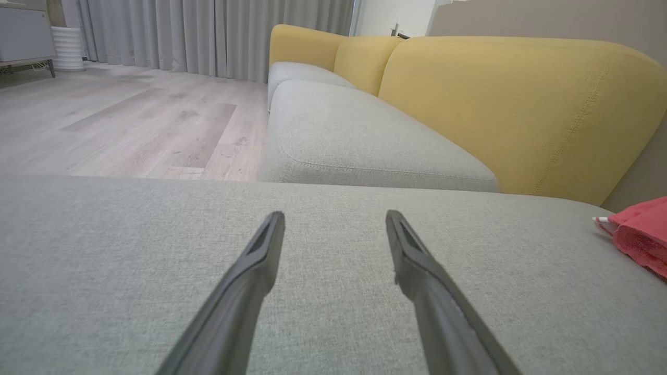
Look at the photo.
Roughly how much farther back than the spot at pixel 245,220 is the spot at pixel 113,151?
81.8cm
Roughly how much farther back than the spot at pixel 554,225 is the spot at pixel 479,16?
83.8cm
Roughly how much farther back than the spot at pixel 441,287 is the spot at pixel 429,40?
106.6cm
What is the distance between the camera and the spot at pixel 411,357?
14.2cm
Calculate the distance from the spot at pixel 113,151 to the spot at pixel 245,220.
119.9cm
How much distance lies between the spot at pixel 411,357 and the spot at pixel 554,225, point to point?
31.8cm
